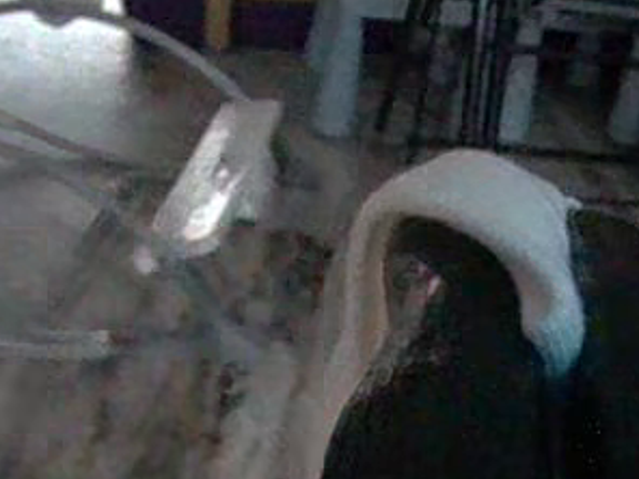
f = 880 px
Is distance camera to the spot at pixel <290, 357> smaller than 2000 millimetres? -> yep
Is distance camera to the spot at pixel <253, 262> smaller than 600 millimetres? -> nope
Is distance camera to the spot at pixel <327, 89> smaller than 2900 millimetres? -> yep
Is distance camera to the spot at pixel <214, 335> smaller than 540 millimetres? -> nope
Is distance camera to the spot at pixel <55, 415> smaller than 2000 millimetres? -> yep
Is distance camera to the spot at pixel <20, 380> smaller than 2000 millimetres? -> yep
